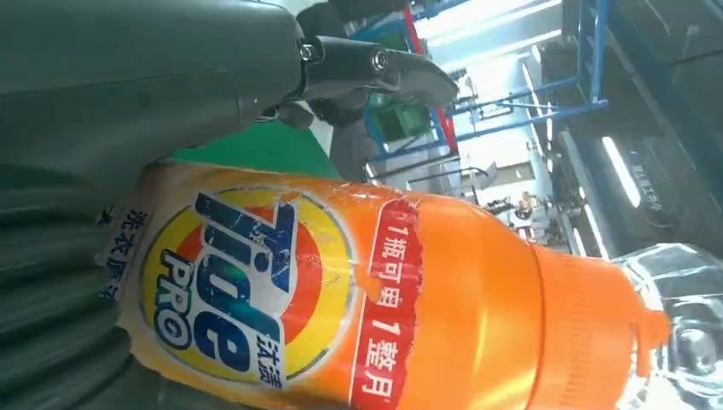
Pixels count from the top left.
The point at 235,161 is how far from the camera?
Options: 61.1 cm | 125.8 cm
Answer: 61.1 cm
